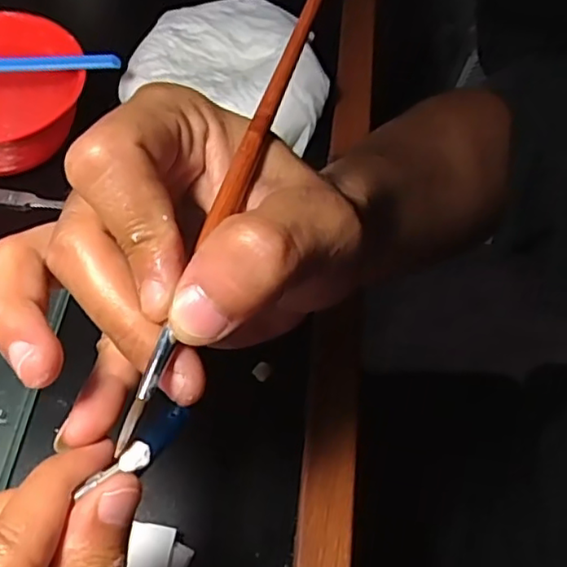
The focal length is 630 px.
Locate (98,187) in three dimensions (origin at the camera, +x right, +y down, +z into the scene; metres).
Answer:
(-0.049, -0.024, 0.158)

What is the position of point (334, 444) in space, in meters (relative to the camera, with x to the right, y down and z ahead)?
(0.021, 0.076, 0.302)

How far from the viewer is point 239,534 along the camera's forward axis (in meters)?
0.28

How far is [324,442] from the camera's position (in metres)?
0.30

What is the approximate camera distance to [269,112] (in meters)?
0.19

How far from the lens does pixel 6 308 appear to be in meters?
0.16

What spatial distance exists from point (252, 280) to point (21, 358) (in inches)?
2.39

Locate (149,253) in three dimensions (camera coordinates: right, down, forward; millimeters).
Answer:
(-36, -7, 161)

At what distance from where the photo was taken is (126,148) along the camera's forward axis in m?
0.16

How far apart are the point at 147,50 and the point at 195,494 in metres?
0.27

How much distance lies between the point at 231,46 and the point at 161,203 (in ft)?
0.91

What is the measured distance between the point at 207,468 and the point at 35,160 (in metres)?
0.21

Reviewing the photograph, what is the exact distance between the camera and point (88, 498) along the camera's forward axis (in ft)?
0.49

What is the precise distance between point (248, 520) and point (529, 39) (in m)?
0.94

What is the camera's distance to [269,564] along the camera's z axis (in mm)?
271

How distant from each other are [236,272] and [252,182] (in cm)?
4.5

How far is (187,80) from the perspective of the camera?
15.46 inches

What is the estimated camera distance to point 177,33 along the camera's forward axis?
408mm
